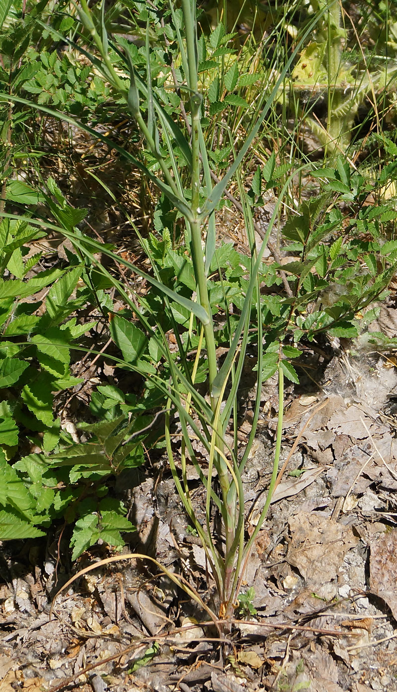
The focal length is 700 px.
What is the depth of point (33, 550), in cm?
73.5
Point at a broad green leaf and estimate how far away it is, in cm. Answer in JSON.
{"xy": [62, 292], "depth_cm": 66.0}
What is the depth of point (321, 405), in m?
0.759
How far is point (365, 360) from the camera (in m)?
0.777
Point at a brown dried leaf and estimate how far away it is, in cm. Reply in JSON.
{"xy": [318, 546], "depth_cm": 66.7}
